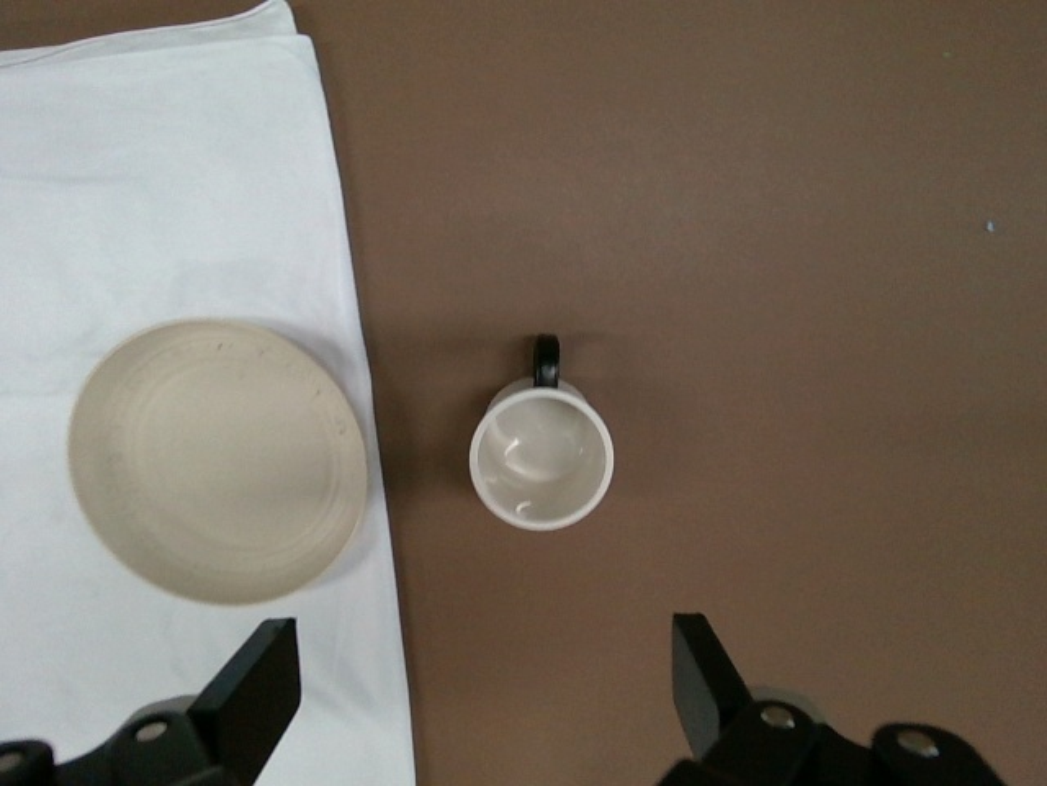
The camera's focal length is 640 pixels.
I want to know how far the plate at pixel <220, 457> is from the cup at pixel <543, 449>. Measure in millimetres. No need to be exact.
~257 mm.
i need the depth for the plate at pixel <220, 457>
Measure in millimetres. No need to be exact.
~500 mm.
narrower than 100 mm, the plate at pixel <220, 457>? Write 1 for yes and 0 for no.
0
